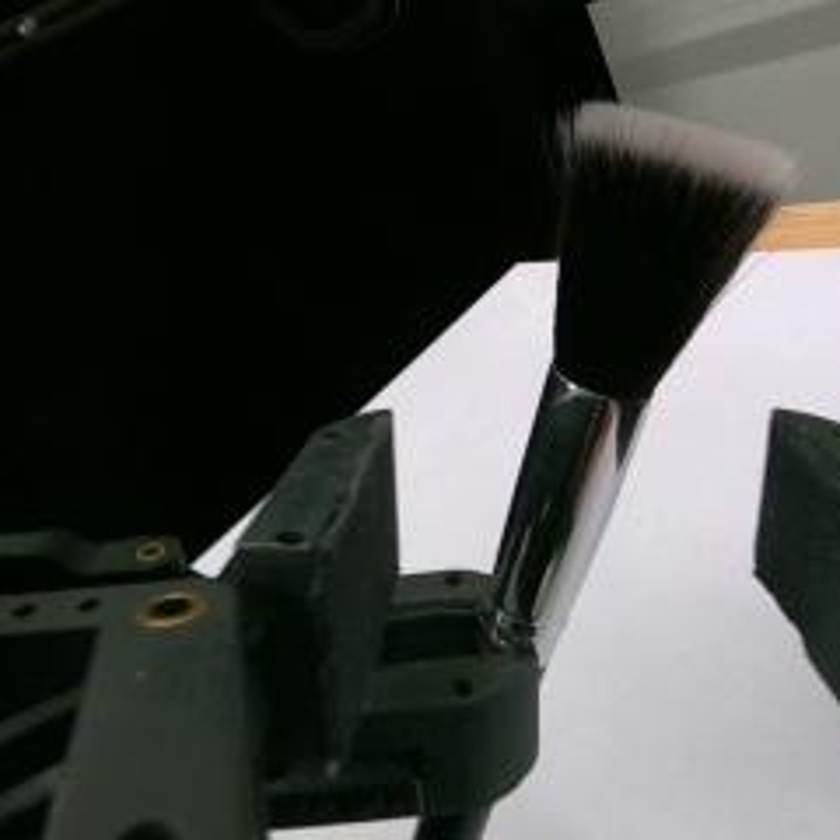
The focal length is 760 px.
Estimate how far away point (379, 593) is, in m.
0.10
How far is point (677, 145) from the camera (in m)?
0.08
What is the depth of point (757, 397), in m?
0.38
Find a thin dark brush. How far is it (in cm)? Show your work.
Location: (670, 183)
Endpoints: (615, 393), (682, 124)
Size in pixels = √((682 - 615)² + (393 - 124)²) = 277 px
Real size ≈ 3.1 cm
Depth = focal length × real size / size in pixels = 760 × 3.1 / 277 = 8.5 cm
